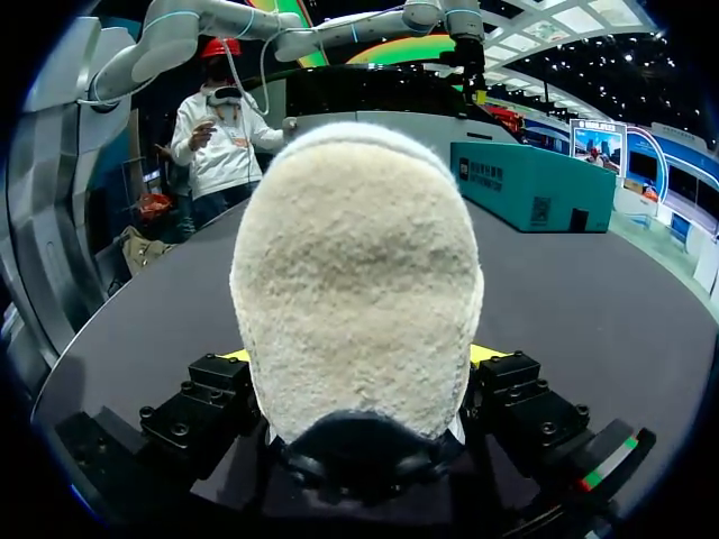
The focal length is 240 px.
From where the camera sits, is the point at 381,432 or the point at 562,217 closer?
the point at 381,432

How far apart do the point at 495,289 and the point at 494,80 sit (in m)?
5.560

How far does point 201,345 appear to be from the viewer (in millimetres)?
144

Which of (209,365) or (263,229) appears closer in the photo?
(263,229)

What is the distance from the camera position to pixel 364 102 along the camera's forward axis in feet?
6.982

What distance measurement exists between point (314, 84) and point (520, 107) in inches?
171.82

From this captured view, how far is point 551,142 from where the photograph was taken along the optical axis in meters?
3.547

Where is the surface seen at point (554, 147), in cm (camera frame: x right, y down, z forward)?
(419.6, -245.2, 359.0)

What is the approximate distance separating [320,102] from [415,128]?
3.398 ft

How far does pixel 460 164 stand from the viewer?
1.789ft

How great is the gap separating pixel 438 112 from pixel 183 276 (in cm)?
274.3

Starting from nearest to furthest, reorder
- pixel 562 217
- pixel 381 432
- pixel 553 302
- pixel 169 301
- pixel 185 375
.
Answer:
pixel 381 432 → pixel 185 375 → pixel 553 302 → pixel 169 301 → pixel 562 217

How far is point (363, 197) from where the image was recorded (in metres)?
0.038

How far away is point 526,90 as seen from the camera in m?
3.370

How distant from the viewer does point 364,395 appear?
0.137ft

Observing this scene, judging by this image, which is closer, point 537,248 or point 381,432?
point 381,432

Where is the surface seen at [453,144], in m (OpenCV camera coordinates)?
(0.242, -0.312, 0.567)

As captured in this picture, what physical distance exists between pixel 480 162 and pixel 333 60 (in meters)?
2.926

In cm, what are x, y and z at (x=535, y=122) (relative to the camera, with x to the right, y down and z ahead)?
(356.8, -283.6, 342.4)

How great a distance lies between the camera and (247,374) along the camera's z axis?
74 mm

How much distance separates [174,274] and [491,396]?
35.8 cm

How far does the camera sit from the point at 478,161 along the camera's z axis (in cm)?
44.6

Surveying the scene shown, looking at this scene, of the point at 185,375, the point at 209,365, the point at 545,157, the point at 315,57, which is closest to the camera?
the point at 209,365
